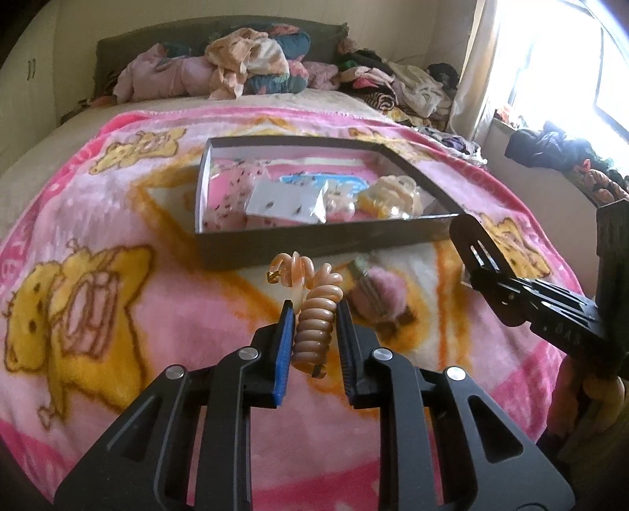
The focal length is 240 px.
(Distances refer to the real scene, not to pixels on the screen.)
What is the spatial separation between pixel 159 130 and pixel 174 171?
0.256m

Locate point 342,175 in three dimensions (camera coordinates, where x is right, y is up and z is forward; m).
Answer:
(0.043, 0.111, 0.345)

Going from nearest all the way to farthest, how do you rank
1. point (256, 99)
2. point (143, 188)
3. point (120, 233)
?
point (120, 233), point (143, 188), point (256, 99)

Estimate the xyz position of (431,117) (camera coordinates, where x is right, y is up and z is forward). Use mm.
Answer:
(868, 975, 1439)

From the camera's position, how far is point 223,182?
282 millimetres

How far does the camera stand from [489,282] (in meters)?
0.143

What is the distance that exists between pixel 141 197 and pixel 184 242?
11.5 cm

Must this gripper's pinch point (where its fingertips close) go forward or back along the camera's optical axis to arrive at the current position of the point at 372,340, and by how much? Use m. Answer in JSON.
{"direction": "back", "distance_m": 0.043}

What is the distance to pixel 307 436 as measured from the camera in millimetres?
111

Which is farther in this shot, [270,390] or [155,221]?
[155,221]

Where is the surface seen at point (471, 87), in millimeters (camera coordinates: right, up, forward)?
(1176, 1211, 1199)

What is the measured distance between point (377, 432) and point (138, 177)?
0.396m

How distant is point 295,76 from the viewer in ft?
3.145

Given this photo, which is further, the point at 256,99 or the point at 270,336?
the point at 256,99

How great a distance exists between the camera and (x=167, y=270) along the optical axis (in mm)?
174

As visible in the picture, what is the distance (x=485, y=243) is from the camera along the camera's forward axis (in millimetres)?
157

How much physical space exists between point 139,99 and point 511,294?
1562 millimetres

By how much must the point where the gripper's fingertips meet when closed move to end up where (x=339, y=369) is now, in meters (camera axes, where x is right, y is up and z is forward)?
(0.017, -0.043, 0.014)

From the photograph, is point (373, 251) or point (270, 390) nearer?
point (270, 390)

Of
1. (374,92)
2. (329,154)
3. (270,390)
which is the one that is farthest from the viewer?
(374,92)

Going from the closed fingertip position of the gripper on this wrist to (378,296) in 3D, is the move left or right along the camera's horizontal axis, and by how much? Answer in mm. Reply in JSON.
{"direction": "right", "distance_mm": 44}

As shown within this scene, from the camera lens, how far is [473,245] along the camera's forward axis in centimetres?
16.6

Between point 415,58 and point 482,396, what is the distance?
2574 mm

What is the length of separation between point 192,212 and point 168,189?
0.066m

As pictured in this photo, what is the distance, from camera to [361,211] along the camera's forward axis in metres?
0.275

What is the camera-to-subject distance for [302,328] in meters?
0.108

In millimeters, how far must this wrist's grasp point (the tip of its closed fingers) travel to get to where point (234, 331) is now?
59
